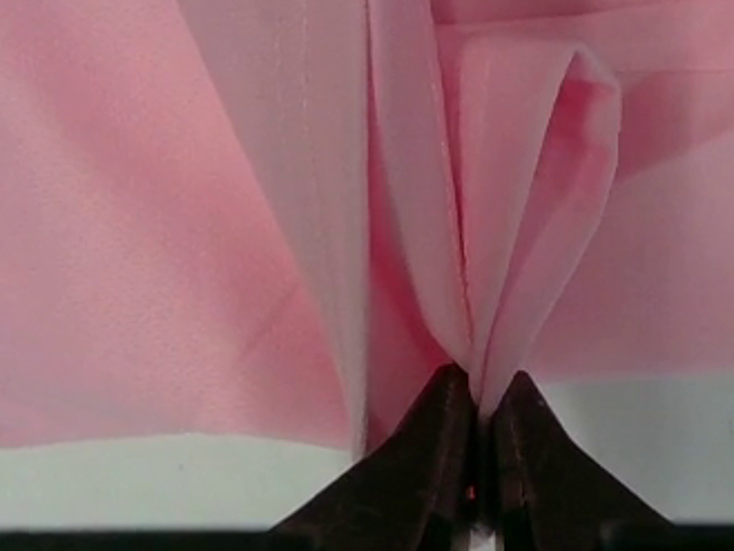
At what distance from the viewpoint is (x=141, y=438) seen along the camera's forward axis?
228 millimetres

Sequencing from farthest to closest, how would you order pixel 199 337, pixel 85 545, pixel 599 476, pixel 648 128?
1. pixel 199 337
2. pixel 648 128
3. pixel 599 476
4. pixel 85 545

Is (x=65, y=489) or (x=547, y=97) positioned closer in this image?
(x=547, y=97)

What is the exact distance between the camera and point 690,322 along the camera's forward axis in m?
0.19

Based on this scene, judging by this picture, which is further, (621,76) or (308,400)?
(308,400)

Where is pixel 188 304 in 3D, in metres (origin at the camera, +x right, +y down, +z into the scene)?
(-0.039, 0.006, 0.205)

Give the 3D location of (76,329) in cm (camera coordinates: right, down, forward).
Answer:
(-6.5, 1.2, 21.1)

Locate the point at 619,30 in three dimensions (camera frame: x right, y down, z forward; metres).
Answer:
(0.051, -0.050, 0.171)

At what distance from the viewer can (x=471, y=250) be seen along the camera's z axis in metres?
0.16

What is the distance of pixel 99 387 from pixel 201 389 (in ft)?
0.08

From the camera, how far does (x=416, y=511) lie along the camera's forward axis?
0.08m

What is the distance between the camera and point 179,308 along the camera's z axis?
206 mm

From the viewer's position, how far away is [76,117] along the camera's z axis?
192 mm

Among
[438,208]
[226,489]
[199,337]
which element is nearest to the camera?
[438,208]

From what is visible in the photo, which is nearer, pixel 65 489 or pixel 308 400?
pixel 308 400

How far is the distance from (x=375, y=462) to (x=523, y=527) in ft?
0.07

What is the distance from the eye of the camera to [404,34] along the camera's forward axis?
0.16 meters

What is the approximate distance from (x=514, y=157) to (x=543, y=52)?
24mm

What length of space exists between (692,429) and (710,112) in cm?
7.7

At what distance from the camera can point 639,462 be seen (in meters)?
0.21

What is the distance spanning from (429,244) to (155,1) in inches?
3.05

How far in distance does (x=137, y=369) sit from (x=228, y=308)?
0.089 ft

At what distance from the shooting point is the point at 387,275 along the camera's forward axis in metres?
0.16
